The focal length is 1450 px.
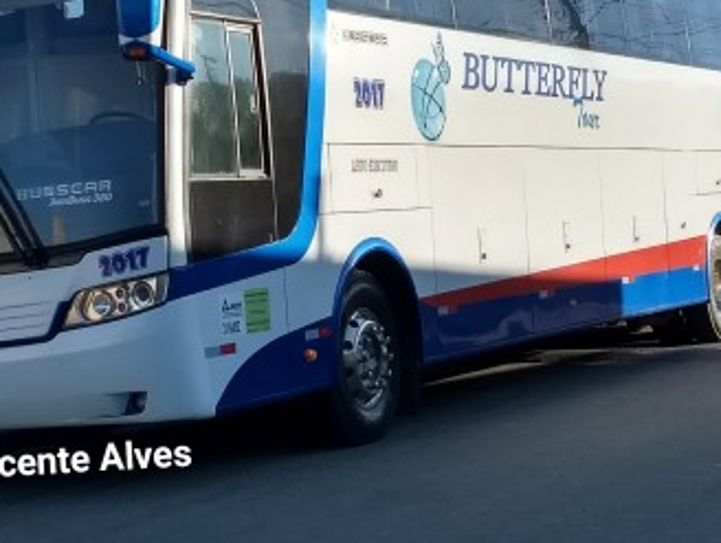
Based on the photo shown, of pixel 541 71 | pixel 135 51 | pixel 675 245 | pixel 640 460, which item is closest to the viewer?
pixel 135 51

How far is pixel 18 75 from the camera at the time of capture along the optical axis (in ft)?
26.4

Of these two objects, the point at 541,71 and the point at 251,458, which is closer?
the point at 251,458

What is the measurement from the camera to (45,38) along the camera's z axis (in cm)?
802

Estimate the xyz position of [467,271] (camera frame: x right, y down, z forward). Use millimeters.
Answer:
(796, -3, 10960)

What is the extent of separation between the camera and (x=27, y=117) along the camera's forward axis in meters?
7.99

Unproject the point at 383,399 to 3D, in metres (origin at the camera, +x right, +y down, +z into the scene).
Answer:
(0.15, 0.86, 9.83)

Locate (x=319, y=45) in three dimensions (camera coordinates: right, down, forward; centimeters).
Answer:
(-26, -146, 926)

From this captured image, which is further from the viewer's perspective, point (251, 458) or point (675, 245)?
point (675, 245)

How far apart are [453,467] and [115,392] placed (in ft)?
7.41

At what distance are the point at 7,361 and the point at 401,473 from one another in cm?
246

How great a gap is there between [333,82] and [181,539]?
341 cm

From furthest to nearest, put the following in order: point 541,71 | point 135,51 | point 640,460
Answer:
1. point 541,71
2. point 640,460
3. point 135,51

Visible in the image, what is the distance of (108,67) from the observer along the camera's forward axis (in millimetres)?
7899

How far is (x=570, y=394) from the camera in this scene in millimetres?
12223

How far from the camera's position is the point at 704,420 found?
1042 cm

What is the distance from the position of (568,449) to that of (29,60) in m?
4.20

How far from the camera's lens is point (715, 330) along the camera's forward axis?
51.4 feet

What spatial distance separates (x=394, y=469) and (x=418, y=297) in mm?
1663

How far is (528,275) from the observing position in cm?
1190

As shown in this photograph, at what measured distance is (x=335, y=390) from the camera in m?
9.33

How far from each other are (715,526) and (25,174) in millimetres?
4068

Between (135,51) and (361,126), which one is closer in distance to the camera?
(135,51)
